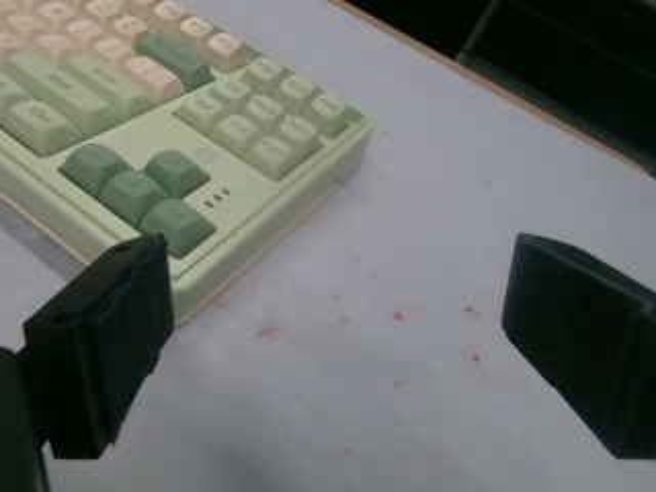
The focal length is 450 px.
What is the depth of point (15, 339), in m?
0.134
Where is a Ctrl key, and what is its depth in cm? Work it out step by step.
Position in the image: (35, 126)
Edge pixels: (13, 106), (64, 147)
Size in the image = √((64 - 13)² + (147 - 106)²) = 65 px
True size ≈ 2.2 cm
Distance = focal length × true size / size in the image = 450 × 2.2 / 65 = 15.2 cm
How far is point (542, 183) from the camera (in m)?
0.324
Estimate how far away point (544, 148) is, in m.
0.368
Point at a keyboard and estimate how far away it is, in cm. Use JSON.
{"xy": [138, 128], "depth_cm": 18.2}
